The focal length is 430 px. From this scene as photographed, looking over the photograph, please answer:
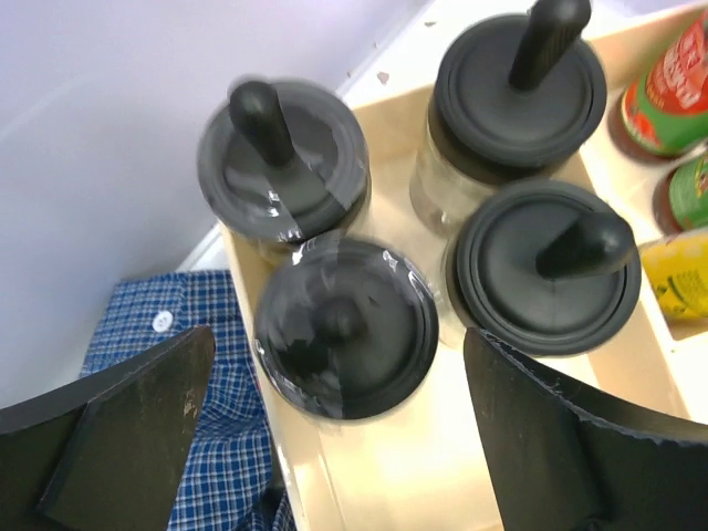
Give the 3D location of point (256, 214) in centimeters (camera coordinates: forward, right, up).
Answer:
(15.0, -3.7, 1.9)

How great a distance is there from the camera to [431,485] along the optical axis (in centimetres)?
23.4

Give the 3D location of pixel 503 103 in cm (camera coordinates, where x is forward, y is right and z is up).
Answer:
(15.0, 5.0, 5.8)

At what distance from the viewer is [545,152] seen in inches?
5.86

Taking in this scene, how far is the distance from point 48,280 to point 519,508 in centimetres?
21.4

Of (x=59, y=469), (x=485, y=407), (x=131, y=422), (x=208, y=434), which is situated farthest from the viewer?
(x=208, y=434)

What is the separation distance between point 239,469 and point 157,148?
0.15 meters

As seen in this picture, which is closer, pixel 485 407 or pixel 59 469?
pixel 59 469

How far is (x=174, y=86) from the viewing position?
188 millimetres

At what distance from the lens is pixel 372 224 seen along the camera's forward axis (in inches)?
10.23

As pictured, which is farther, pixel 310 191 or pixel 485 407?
pixel 310 191

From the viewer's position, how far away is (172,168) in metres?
0.22

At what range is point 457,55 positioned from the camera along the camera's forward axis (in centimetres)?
15.3

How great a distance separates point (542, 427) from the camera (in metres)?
0.09

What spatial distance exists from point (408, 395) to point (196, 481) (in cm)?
11.9

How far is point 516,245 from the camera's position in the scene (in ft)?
0.47

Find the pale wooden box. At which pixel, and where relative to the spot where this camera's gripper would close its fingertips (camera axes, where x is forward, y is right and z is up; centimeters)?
[386, 475], offset (8.7, 2.2, -8.9)

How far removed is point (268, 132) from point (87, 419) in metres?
0.09
